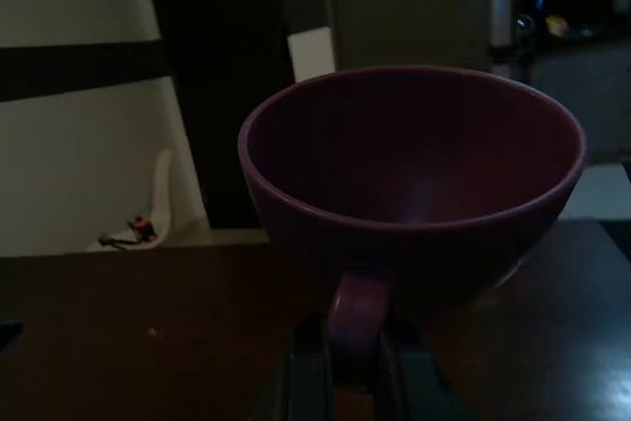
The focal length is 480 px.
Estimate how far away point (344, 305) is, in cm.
10.0
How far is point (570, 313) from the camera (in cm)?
39.5
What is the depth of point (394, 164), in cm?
17.0
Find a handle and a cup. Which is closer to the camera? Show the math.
Handle: pixel (358, 315), depth: about 9.9 cm
Cup: pixel (415, 161), depth: about 16.8 cm
Comparison: 9.9 < 16.8
Closer to the camera: handle
